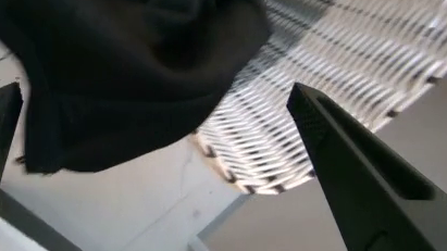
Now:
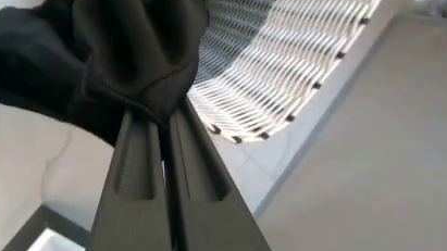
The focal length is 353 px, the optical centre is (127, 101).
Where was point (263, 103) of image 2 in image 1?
[282, 145]
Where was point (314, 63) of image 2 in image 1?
[356, 113]
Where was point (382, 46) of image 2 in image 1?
hidden
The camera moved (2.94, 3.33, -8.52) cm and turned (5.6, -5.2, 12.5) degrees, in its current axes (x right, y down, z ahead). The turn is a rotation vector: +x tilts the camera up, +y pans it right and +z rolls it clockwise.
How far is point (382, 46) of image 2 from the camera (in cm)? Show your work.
Match in image 1: hidden, so can't triangulate
Estimated depth: about 103.0 cm
